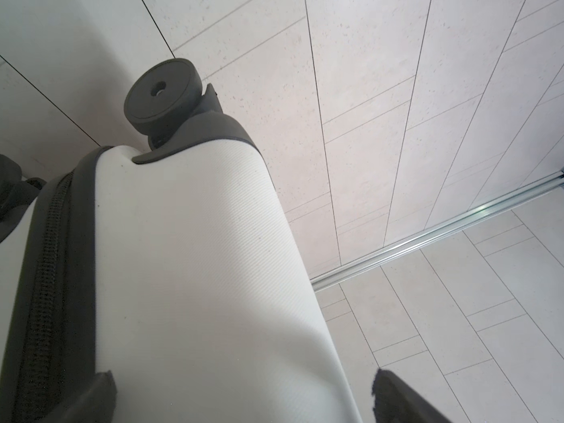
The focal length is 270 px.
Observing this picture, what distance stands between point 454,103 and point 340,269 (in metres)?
0.52

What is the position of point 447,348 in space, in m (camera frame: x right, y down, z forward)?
(0.420, 0.335, 0.753)

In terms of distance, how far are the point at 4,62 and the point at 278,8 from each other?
0.851ft

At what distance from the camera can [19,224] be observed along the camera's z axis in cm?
14.5

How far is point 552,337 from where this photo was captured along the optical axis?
737mm

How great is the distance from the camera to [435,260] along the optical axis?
0.86m

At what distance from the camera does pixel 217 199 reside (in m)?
0.12

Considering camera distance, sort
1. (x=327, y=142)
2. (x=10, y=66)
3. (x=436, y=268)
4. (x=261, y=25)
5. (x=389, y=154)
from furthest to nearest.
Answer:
1. (x=436, y=268)
2. (x=389, y=154)
3. (x=327, y=142)
4. (x=261, y=25)
5. (x=10, y=66)

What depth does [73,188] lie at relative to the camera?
134 mm

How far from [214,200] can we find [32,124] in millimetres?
275

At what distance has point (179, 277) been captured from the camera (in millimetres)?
103

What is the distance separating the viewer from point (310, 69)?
1.171ft

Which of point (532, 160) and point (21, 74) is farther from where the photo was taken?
point (532, 160)

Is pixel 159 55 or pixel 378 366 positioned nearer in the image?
pixel 159 55

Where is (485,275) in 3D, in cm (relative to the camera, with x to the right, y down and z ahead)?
(54.3, 16.7, 81.9)

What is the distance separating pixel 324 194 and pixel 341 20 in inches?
11.52

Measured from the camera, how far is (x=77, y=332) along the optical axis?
3.69 inches

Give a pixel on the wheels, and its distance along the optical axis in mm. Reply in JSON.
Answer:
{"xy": [162, 93], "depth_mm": 178}
